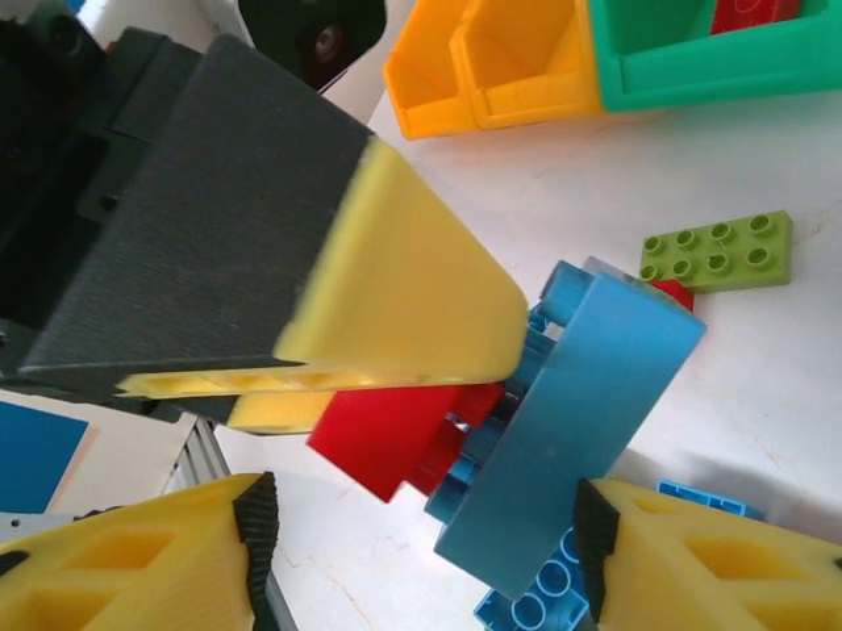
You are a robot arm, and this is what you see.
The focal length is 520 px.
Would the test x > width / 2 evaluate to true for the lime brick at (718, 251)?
yes
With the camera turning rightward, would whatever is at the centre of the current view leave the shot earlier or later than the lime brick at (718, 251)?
earlier
